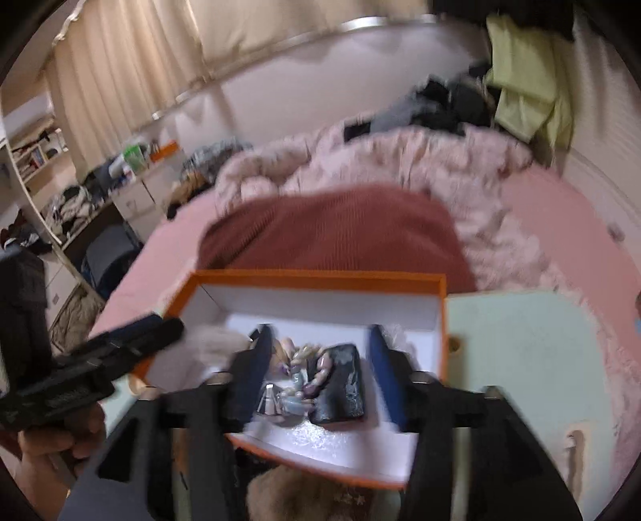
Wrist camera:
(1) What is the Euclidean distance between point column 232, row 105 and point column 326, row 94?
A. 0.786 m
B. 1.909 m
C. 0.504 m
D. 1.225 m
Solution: C. 0.504 m
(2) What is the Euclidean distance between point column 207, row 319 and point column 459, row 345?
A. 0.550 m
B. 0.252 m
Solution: B. 0.252 m
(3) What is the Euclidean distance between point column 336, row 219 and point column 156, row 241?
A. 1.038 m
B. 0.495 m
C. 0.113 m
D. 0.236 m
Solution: A. 1.038 m
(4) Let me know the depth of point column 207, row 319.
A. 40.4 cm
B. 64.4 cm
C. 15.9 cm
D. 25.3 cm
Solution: D. 25.3 cm
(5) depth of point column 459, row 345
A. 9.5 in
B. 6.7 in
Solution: B. 6.7 in
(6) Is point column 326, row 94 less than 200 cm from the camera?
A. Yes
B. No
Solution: A. Yes
